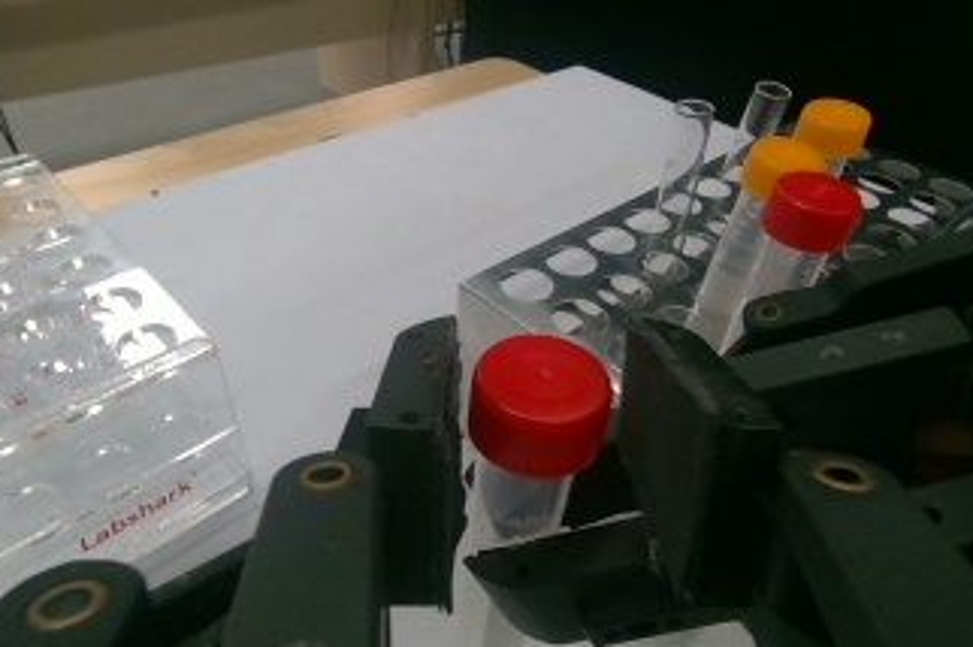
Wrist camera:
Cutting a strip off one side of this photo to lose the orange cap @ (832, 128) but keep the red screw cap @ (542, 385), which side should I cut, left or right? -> right
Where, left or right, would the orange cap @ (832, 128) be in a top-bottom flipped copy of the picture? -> right
